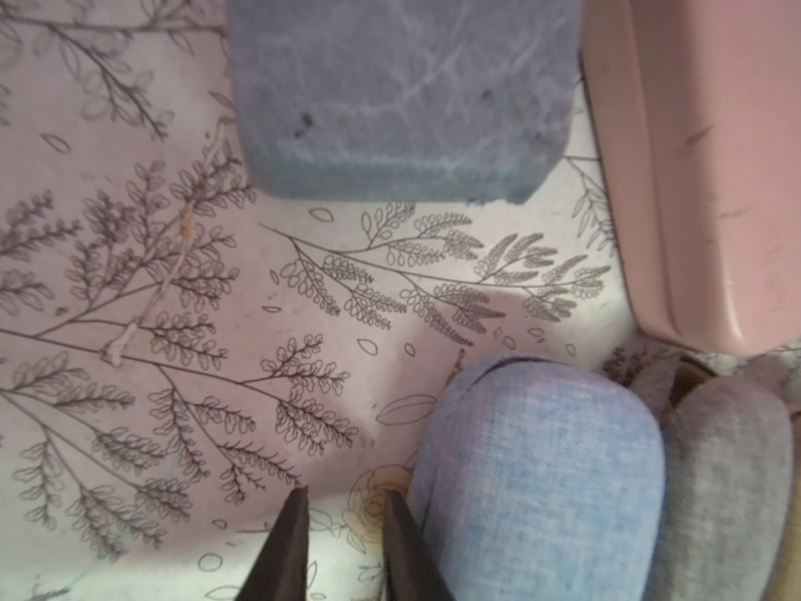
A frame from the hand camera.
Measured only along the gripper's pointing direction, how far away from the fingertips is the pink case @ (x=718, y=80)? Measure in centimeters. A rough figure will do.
Roughly 3cm.

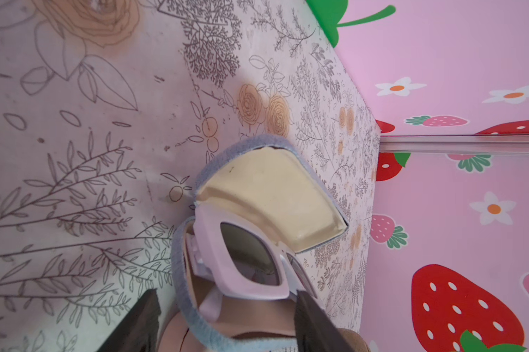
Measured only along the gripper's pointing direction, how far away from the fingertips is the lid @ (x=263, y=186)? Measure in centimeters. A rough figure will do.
Roughly 5cm.

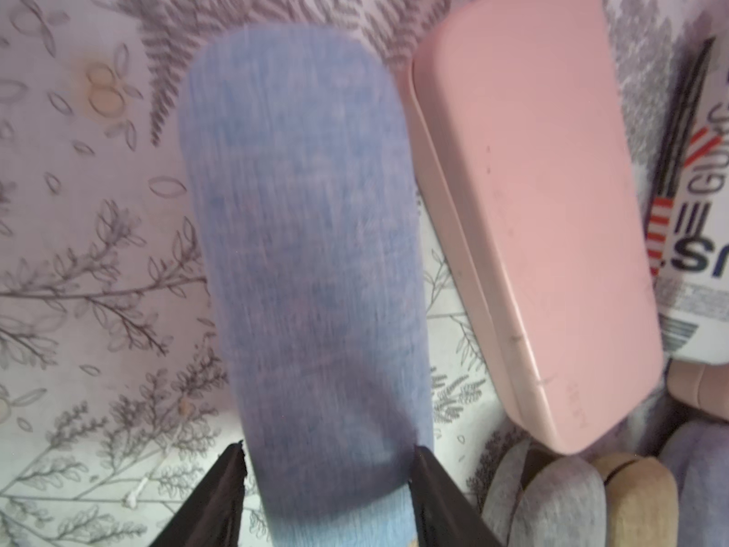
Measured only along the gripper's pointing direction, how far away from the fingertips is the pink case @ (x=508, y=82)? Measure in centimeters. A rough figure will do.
Roughly 5cm.

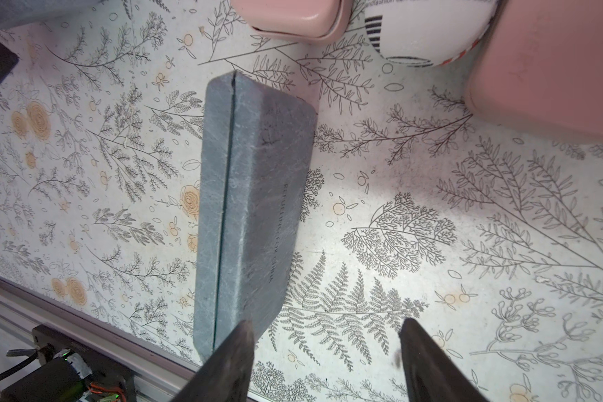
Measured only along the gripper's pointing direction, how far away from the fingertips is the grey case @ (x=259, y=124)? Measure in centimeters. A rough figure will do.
Roughly 5cm.

